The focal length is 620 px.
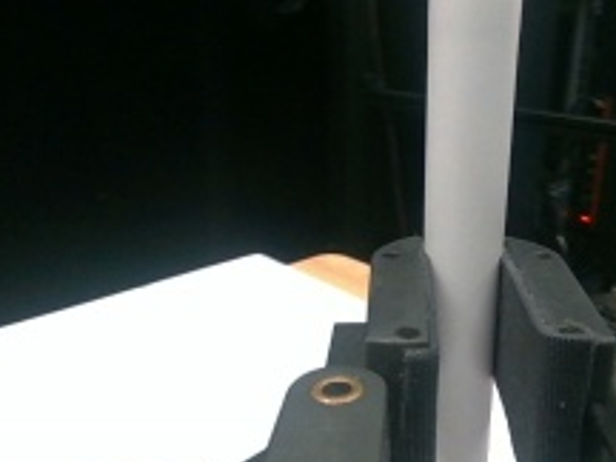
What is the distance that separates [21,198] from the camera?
1119mm

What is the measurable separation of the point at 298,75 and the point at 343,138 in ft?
0.59

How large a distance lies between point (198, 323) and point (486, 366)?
43.9cm

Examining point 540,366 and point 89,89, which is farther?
point 89,89

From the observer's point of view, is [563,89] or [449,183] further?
[563,89]

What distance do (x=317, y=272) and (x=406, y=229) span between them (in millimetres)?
955

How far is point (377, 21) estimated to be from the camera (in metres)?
1.46

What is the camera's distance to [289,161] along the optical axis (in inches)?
57.93

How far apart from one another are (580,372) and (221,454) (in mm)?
320

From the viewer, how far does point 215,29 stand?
1290mm

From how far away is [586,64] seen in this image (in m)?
1.95

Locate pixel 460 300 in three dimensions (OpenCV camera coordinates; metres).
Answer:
(0.022, 0.010, 0.085)

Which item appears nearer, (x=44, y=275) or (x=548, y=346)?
(x=548, y=346)

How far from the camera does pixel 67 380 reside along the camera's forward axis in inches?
17.02

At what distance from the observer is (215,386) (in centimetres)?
42.4

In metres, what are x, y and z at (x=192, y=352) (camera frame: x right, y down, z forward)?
(-0.083, 0.089, 0.468)

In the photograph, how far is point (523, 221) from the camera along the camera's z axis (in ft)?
5.12

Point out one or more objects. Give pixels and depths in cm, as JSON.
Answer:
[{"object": "marker", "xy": [471, 238], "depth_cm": 8.1}]
